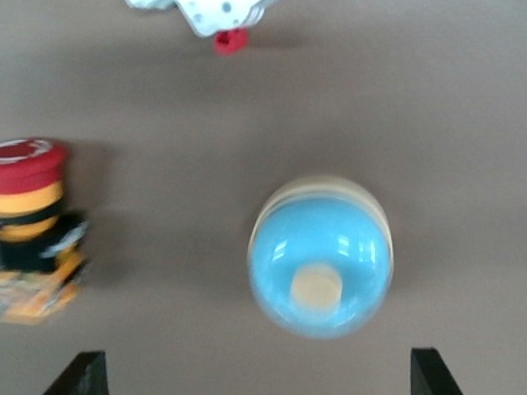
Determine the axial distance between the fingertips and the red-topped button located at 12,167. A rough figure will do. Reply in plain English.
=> In the gripper's forward direction, the gap from the tips to the red-topped button located at 12,167 measures 5 cm.
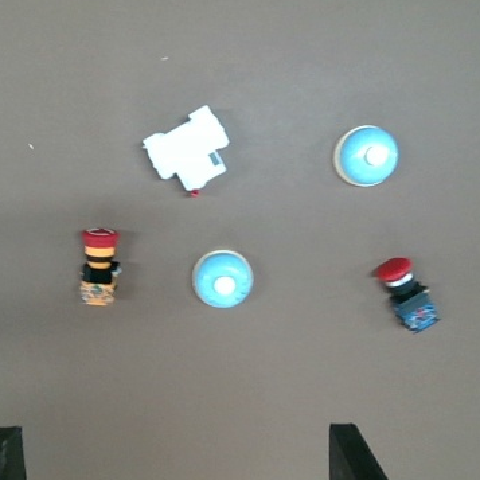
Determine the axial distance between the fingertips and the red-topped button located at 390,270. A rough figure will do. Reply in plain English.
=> In the gripper's forward direction, the gap from the tips to the red-topped button located at 390,270 measures 39 cm.
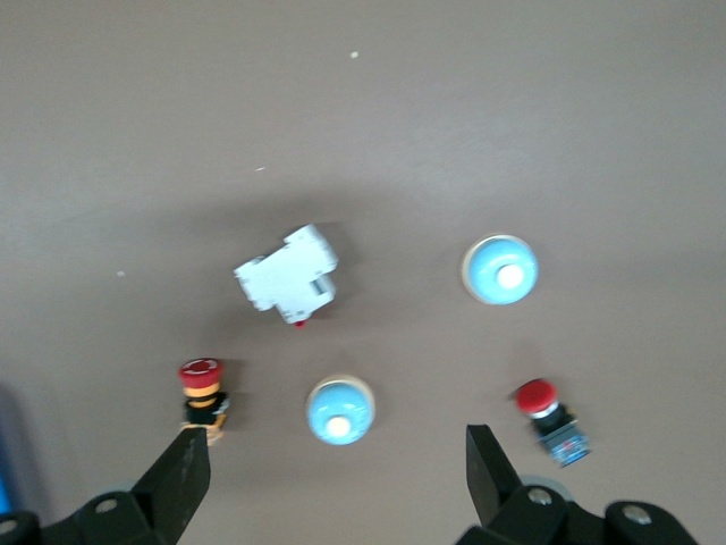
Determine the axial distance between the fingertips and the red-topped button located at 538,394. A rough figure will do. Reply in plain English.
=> In the gripper's forward direction, the gap from the tips to the red-topped button located at 538,394 measures 23 cm.
